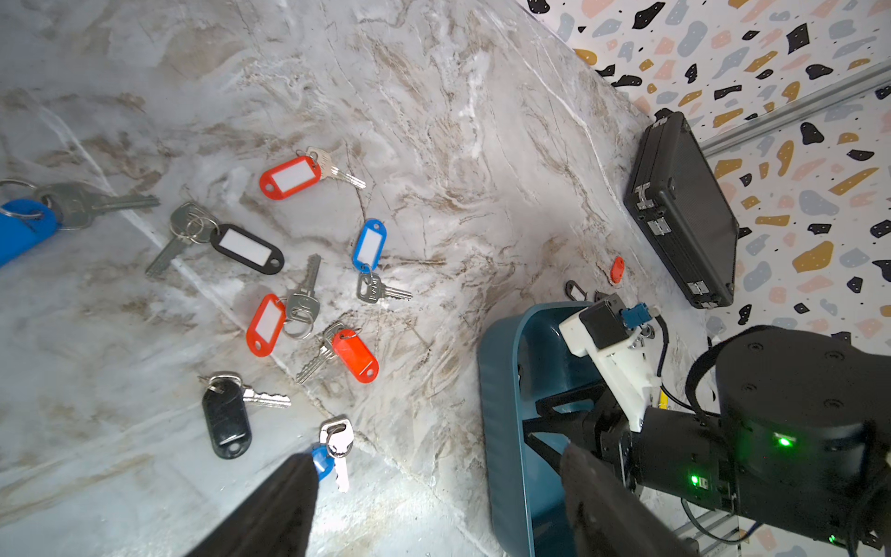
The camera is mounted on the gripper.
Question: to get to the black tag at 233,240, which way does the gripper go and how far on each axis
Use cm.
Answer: left by 14.6, then up by 1.7, then forward by 14.9

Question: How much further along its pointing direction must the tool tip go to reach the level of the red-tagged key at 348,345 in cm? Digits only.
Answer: 14.4

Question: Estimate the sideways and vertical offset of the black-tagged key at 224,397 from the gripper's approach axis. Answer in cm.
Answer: left by 14.3, then down by 6.5

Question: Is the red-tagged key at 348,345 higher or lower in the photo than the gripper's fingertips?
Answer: Higher

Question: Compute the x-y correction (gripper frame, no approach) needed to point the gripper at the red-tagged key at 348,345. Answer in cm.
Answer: left by 7.4, then down by 6.3

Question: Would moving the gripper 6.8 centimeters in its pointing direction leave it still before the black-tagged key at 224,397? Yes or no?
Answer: Yes

